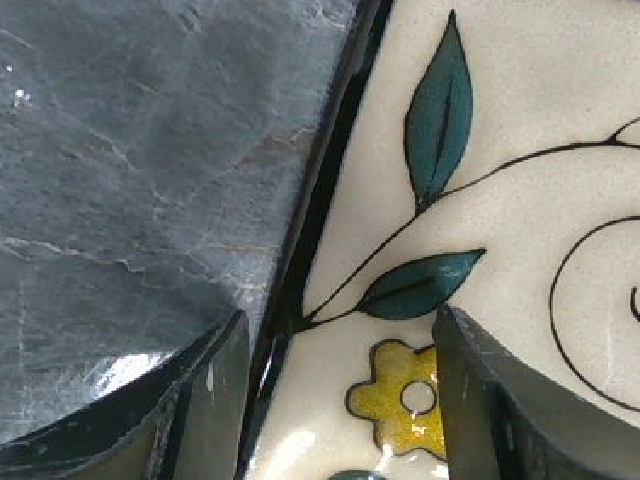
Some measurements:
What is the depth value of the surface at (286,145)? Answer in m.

Depth: 0.137 m.

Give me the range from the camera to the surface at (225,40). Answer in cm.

It's 11.9 cm away.

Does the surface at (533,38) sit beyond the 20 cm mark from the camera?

No

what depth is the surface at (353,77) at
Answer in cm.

Roughly 13.3 cm.

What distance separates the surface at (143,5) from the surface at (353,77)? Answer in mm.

Looks like 43 mm.

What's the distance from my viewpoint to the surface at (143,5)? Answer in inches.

Approximately 4.3 in.

